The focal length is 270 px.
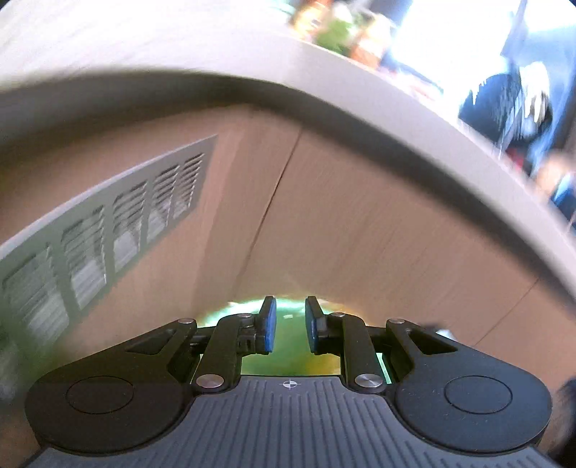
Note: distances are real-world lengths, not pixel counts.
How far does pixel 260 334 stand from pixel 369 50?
688 millimetres

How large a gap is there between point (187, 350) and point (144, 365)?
1.9 centimetres

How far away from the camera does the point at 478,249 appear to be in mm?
317

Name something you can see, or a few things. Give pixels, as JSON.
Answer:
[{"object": "grey vent grille", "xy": [108, 223]}, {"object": "bin", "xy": [288, 360]}]

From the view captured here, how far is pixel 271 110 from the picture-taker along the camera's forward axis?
28.5 cm

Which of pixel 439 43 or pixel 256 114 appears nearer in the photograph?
pixel 256 114

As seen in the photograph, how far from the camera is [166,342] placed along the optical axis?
7.8 cm

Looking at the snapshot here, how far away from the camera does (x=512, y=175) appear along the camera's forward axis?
0.245 m

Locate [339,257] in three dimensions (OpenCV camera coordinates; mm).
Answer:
(71, 29, 372)

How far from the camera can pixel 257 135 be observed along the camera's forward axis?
1.003ft

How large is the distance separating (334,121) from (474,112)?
0.784 meters

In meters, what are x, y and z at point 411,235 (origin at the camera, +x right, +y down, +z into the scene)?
(0.163, -0.001, 0.332)

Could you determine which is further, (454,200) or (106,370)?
(454,200)

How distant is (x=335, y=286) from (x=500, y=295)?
11.45 inches

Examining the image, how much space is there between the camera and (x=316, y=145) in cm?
29.7

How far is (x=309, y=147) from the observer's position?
299 mm

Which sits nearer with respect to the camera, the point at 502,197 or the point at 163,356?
the point at 163,356

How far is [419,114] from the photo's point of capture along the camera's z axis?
233 mm
